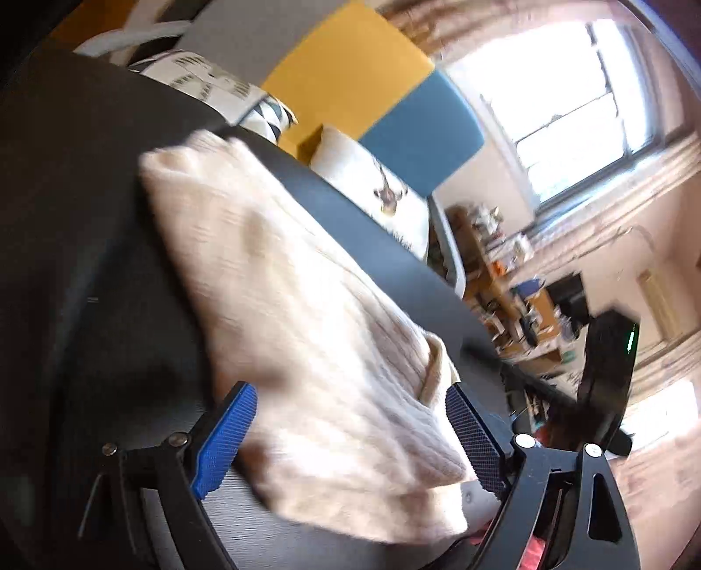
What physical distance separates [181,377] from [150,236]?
0.115 metres

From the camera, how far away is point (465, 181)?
124.2cm

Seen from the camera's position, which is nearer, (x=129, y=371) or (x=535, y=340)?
(x=129, y=371)

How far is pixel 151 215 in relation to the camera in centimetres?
17.5

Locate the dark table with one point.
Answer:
(79, 263)

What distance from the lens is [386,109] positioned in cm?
71.8

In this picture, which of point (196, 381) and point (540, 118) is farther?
point (540, 118)

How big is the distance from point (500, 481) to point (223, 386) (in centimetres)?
16.3

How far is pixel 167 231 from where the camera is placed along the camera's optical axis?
162 millimetres

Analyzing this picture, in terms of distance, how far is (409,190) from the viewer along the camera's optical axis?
2.835ft

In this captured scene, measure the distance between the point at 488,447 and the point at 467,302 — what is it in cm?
132.5

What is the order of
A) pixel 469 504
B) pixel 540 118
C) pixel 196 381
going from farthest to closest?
pixel 540 118
pixel 469 504
pixel 196 381

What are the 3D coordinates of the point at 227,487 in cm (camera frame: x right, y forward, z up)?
(-8.2, 13.7, -12.1)

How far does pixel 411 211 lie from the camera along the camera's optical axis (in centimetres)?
83.7

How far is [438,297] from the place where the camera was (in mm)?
528

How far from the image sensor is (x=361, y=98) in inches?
26.81

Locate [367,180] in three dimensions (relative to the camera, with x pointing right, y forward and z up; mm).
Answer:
(53, 720, 364)
